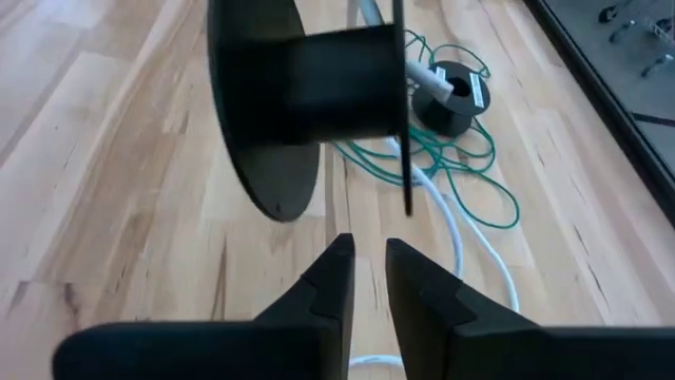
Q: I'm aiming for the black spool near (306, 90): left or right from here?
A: left
